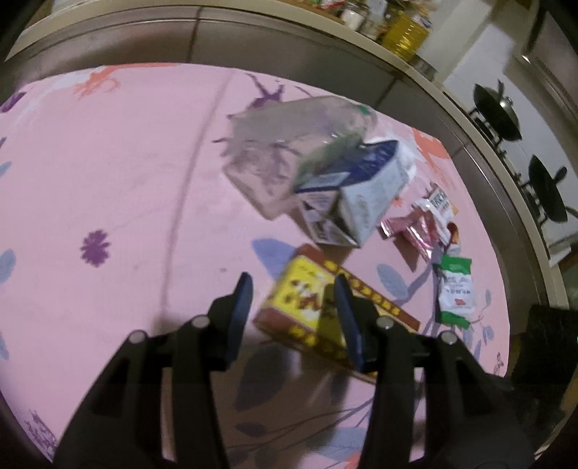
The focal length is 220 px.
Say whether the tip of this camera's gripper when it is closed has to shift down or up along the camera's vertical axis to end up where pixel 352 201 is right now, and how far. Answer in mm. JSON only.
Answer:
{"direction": "up", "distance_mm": 52}

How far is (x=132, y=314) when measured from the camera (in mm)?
102

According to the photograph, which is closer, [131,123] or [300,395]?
[300,395]

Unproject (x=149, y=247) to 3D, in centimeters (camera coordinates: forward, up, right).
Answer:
(12.5, -1.2, -9.4)

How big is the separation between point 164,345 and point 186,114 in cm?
21.7

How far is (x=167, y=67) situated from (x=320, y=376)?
0.414m

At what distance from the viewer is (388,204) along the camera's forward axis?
0.161 meters

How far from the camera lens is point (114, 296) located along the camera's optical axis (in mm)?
101

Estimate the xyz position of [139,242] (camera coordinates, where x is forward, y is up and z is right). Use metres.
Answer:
(0.123, -0.009, -0.102)

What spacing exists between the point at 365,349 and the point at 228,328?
2.02 inches

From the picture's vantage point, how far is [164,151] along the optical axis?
0.530ft

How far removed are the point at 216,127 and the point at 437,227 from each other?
0.283m

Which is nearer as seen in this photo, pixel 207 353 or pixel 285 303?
pixel 207 353

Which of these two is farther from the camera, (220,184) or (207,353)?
(220,184)

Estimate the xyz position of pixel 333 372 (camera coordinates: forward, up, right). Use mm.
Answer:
(134, -102, 29)

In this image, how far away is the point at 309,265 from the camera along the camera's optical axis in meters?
0.135

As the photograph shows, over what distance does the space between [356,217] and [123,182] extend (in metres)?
0.174

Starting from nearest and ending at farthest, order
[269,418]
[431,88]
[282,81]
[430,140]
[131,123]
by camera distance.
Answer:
[269,418], [131,123], [282,81], [430,140], [431,88]

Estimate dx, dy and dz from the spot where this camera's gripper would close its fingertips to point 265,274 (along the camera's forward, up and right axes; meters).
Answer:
(0.018, 0.004, -0.018)

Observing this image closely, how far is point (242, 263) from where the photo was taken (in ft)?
0.480

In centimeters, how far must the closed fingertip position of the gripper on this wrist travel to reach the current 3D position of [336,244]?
4.7

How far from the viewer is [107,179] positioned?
12.9 cm

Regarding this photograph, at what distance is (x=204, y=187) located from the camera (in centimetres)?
16.0

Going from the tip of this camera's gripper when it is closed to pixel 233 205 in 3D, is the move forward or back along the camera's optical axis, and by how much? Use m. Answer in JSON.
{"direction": "forward", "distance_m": 0.033}

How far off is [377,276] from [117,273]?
0.203 metres

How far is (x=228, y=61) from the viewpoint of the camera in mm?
404

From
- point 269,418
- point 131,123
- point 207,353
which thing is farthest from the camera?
point 131,123
